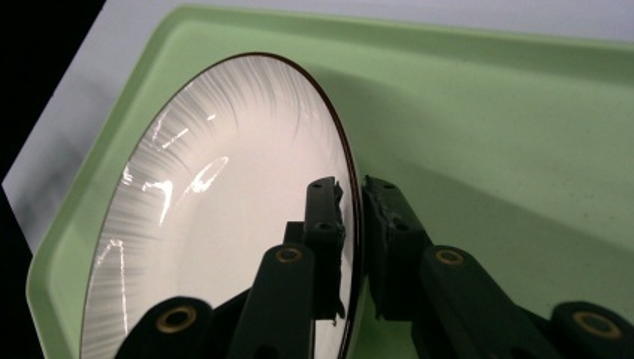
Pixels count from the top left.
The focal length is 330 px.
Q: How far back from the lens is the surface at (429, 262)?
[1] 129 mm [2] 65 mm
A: [2] 65 mm
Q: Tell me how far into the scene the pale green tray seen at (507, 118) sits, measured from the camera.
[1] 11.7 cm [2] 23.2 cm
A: [1] 11.7 cm
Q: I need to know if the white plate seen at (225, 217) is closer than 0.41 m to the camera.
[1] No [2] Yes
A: [2] Yes
